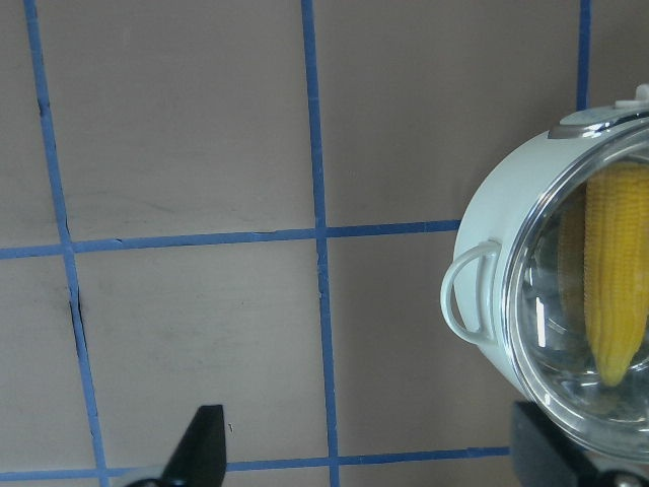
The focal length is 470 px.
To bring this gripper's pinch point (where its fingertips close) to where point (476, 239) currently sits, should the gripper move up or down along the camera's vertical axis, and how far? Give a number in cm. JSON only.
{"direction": "up", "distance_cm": 6.1}

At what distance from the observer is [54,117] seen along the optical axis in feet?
1.371

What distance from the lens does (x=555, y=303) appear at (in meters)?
0.407

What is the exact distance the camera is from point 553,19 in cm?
40.5

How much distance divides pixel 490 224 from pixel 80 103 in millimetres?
364

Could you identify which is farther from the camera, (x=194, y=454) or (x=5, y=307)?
(x=5, y=307)

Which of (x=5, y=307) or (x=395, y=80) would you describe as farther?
(x=5, y=307)

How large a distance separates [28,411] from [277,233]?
1.020 ft

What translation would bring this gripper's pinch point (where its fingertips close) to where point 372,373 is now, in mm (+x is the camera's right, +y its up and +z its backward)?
(31, -71, -302)

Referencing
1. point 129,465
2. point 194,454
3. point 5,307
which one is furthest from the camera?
point 129,465

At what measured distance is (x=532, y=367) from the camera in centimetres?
31.7

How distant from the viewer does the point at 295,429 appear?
0.473m

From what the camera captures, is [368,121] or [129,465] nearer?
[368,121]

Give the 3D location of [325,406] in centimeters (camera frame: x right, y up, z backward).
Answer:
(-0.4, -16.3, -46.8)

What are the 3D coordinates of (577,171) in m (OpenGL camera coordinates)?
(0.160, 0.045, -0.301)

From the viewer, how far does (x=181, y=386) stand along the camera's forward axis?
46.4 cm

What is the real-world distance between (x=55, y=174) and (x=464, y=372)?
1.411ft

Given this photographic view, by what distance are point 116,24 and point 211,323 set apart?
27.9 centimetres

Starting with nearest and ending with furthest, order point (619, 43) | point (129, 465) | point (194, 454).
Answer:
point (194, 454)
point (619, 43)
point (129, 465)

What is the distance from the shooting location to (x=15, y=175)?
1.400 ft

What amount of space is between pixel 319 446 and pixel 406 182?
279mm

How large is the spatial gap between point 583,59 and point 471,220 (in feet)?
0.589

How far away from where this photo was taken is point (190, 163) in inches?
16.76

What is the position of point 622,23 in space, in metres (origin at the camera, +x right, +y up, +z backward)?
(0.255, 0.191, -0.406)

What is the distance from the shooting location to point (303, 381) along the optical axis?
46.4 cm

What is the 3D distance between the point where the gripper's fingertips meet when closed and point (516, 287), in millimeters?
186

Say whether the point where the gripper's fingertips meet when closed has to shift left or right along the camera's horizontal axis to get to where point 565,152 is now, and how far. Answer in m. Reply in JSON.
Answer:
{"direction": "right", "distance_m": 0.148}
